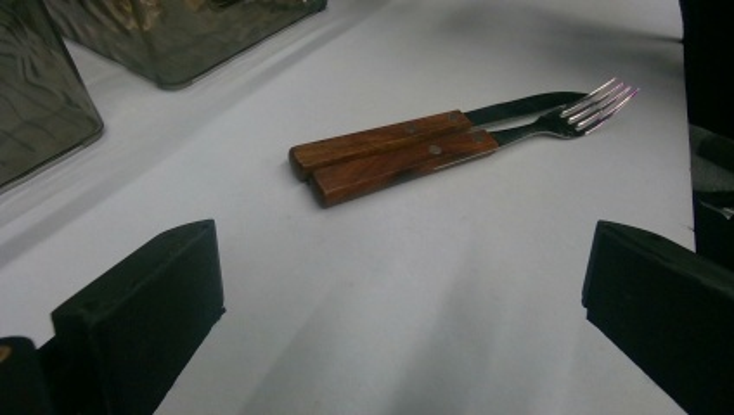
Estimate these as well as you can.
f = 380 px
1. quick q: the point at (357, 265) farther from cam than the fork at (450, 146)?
No.
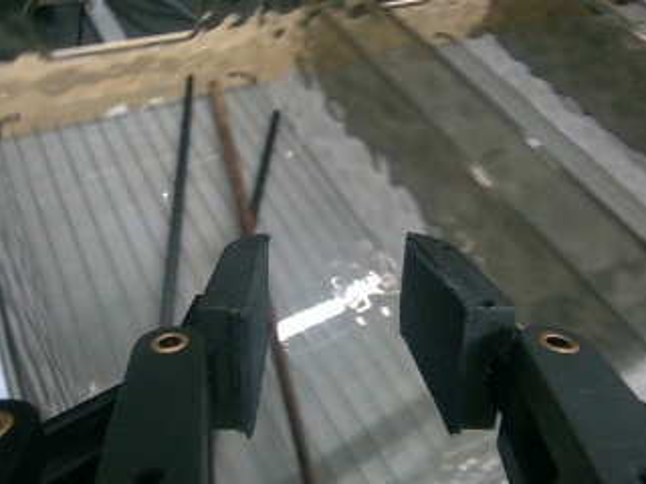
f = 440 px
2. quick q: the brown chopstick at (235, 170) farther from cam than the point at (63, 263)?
Yes.
